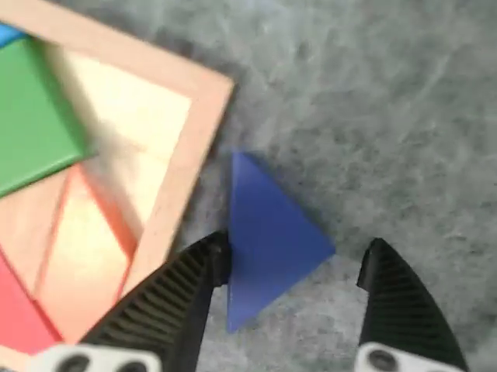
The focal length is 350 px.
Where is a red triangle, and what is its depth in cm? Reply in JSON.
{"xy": [28, 332], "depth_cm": 12.0}
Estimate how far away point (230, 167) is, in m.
0.116
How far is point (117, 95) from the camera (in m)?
0.108
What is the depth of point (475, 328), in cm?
12.7
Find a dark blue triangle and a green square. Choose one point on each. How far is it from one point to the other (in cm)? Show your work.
Dark blue triangle: pixel (278, 247), depth ≈ 11.3 cm
Green square: pixel (42, 132), depth ≈ 10.2 cm
Offset in the image plane ≈ 7.8 cm
Depth offset = 11.3 − 10.2 = 1.1 cm
Straight-line distance = √(offset in the image plane² + depth offset²) = √(7.8² + 1.1²) = 7.9 cm
